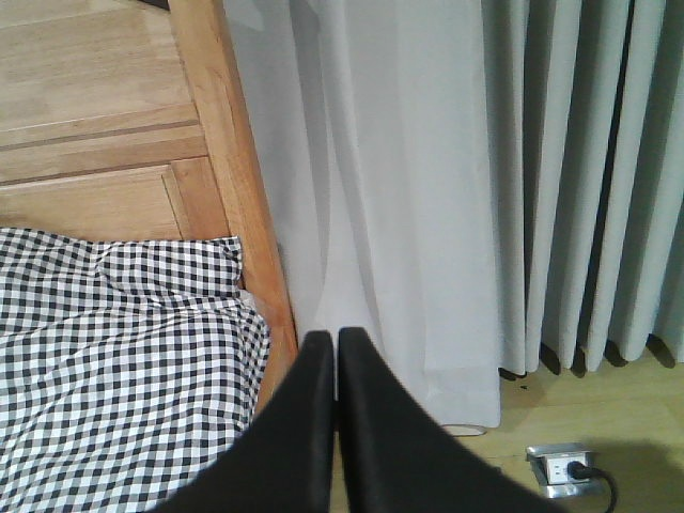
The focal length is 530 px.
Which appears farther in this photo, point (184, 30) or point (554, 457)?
point (554, 457)

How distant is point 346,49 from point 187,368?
53.1 cm

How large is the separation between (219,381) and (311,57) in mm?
545

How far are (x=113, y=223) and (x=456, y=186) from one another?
1.978ft

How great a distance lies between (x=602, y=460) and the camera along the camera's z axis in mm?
1121

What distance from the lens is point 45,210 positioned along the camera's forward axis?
895 millimetres

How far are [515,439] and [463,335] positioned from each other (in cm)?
32.2

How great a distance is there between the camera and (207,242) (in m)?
0.913

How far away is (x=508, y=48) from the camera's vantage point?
93.4 cm

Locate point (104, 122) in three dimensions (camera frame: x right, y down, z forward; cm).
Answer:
(-35.0, -17.4, 82.6)

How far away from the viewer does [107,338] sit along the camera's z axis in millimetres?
772

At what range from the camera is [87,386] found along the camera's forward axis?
72.1 cm

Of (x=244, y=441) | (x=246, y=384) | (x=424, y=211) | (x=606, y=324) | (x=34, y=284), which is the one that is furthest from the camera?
(x=606, y=324)

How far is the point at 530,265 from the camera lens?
45.29 inches

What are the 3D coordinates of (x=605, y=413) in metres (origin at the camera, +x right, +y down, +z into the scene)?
(0.626, 0.407, 1.220)

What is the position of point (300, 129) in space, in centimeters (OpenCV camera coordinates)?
(-5.4, -19.0, 96.2)

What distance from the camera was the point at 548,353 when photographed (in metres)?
1.374

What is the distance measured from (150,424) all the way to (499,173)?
0.772 meters

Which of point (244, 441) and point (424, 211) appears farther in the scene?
point (424, 211)

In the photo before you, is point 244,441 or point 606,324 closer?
point 244,441

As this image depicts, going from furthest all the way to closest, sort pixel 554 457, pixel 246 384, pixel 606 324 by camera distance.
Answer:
1. pixel 606 324
2. pixel 554 457
3. pixel 246 384

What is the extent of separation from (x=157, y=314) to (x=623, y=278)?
1019mm

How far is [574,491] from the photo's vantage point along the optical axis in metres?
1.064
